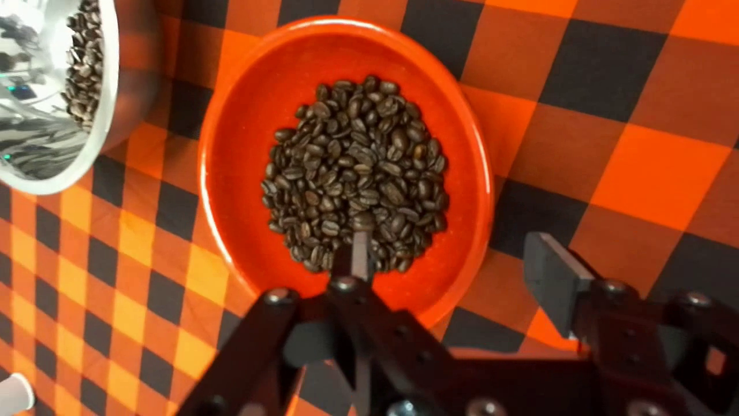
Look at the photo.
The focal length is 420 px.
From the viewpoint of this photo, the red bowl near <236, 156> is 10.4 inches away.
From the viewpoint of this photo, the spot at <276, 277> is 10.6 inches away.
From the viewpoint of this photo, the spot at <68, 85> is 13.6 inches away.
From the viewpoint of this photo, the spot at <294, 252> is 10.8 inches away.
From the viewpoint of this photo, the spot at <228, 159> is 10.3 inches away.
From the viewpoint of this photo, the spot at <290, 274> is 10.7 inches away.
